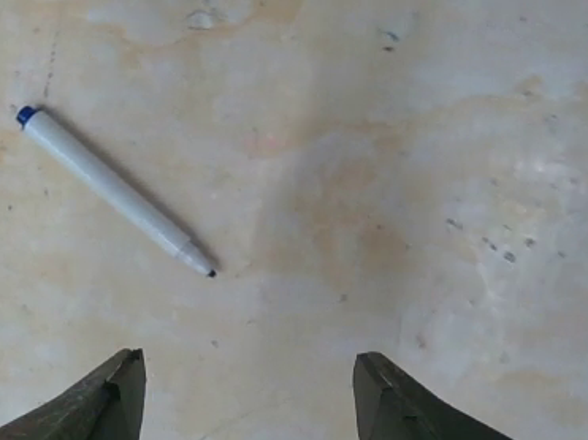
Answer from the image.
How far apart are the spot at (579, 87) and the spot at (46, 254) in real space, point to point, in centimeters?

The spot at (579, 87) and the spot at (46, 254) sit about 18.5 cm from each other.

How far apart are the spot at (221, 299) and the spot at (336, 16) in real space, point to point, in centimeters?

The spot at (221, 299) and the spot at (336, 16) sit about 10.1 cm from each other.

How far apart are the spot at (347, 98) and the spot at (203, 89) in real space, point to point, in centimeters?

The spot at (347, 98) and the spot at (203, 89) sit about 4.6 cm from each other.

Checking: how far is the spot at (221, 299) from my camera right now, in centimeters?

Measured from the camera, the spot at (221, 299) is 21.9 cm away.

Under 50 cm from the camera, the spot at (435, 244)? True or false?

True.

